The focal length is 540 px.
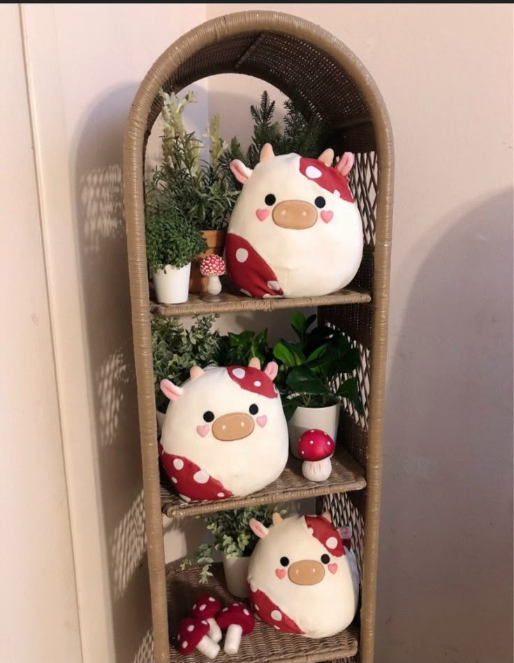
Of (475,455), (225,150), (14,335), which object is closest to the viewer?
(14,335)

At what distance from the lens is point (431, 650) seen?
1.38 m

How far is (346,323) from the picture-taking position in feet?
3.83

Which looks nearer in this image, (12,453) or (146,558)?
(12,453)

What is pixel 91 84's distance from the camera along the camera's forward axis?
39.6 inches

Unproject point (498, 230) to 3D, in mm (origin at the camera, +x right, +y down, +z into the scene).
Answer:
(508, -212, 1143)

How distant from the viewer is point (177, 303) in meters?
0.92

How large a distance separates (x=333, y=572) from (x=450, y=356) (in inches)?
21.1

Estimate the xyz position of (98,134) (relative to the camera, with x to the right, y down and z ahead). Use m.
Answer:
(-0.30, -0.38, 1.04)

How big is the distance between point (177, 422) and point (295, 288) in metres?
0.31

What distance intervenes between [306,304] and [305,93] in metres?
0.48

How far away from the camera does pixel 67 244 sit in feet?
3.19

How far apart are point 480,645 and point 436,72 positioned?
1320 mm

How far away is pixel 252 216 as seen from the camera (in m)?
0.92

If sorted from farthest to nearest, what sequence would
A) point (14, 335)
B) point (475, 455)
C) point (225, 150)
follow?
1. point (475, 455)
2. point (225, 150)
3. point (14, 335)

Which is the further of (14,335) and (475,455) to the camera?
(475,455)

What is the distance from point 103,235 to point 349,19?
708 mm

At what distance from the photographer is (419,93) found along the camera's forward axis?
115 centimetres

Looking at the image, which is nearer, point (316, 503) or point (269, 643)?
point (269, 643)

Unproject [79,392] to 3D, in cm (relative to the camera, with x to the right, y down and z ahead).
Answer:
(-34, 12, 103)

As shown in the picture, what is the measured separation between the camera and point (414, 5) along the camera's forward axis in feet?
3.69

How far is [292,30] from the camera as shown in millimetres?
860

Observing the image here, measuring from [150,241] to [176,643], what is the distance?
0.80 meters
